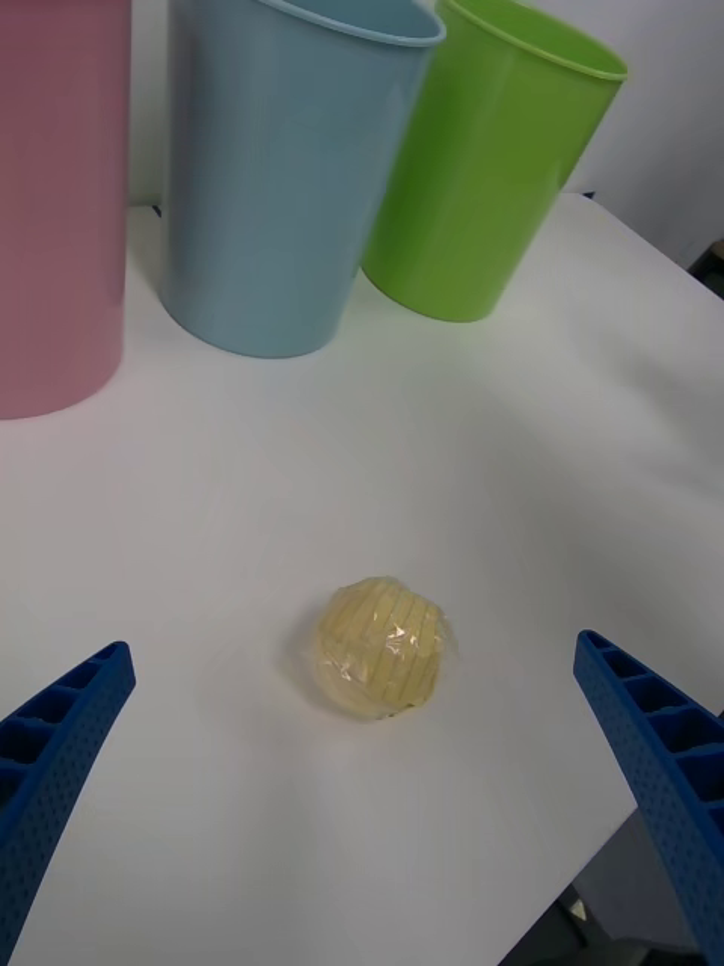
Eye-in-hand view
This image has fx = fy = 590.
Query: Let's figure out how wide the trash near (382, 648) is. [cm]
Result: 6.5 centimetres
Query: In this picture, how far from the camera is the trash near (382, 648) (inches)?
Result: 10.9 inches
